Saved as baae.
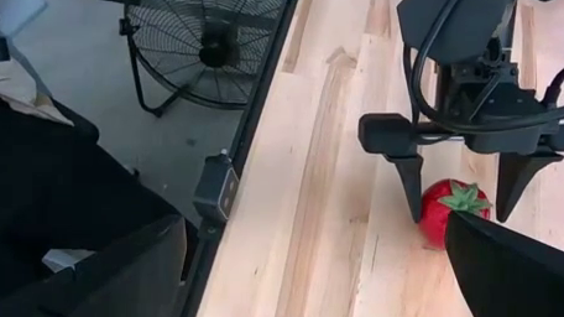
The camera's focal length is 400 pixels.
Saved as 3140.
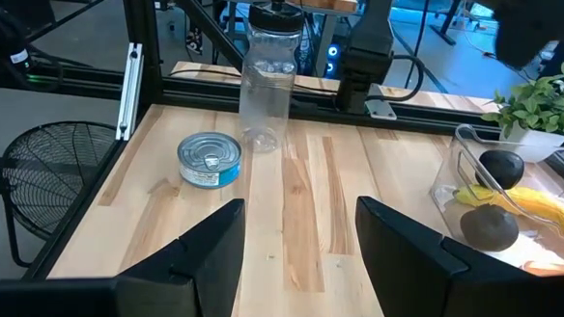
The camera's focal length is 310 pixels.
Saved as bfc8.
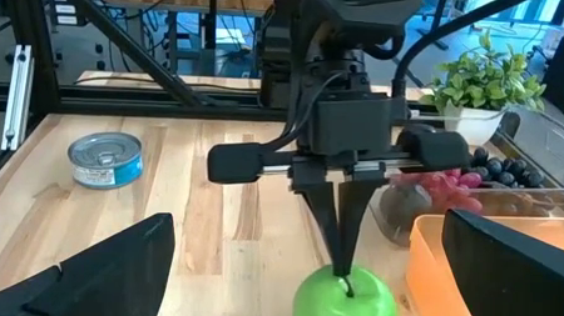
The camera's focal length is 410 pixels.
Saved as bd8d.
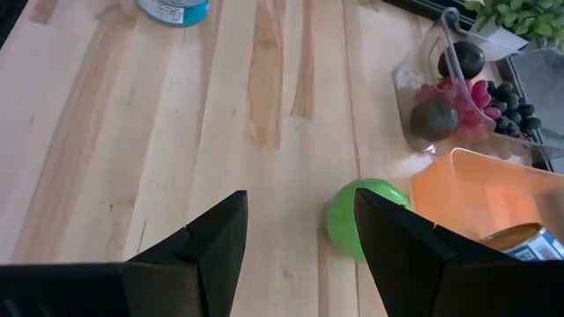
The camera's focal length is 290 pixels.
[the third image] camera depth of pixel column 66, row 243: 15.9 inches.
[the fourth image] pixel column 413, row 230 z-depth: 2.8 inches.
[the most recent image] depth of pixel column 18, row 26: 10.8 inches.
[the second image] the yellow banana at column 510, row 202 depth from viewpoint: 13.3 inches.
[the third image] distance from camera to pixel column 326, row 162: 11.0 inches.
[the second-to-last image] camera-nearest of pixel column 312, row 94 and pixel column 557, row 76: Pixel column 312, row 94.
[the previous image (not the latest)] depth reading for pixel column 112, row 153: 19.5 inches.
